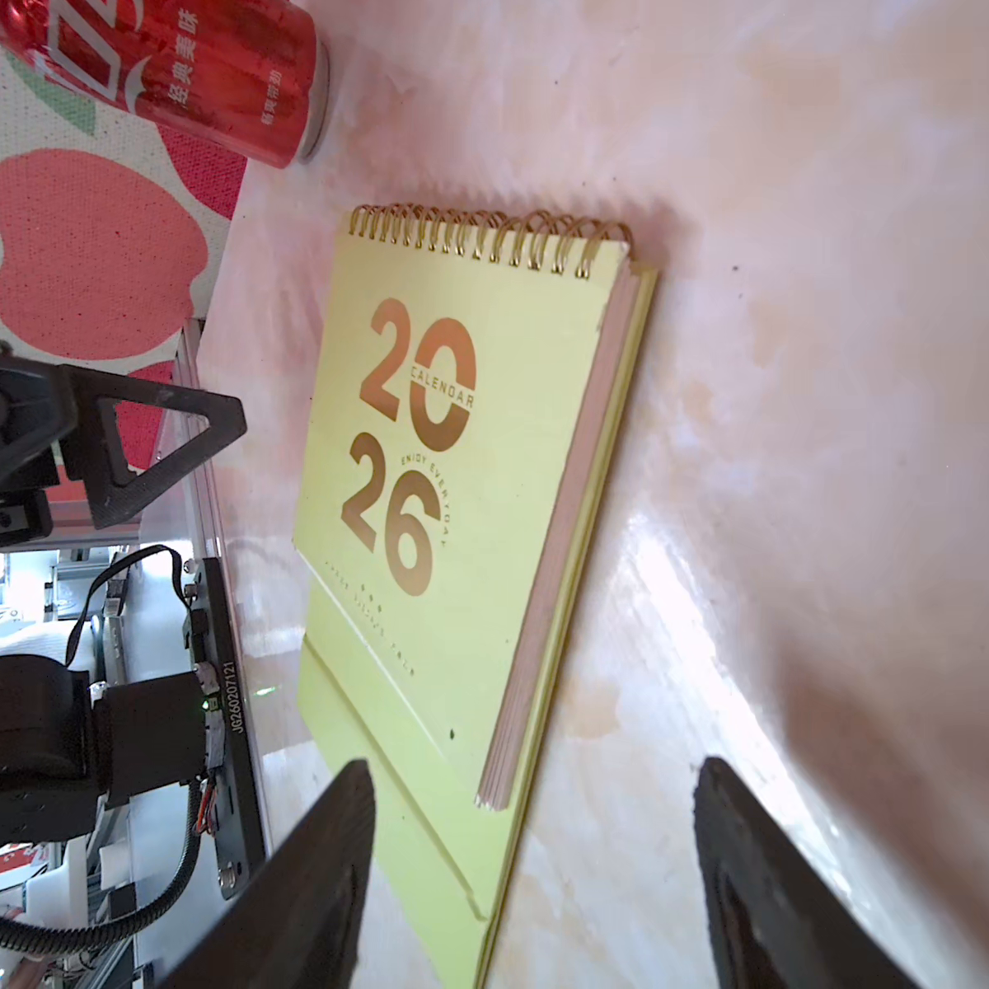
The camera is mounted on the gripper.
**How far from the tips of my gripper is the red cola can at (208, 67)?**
That's about 28.0 centimeters.

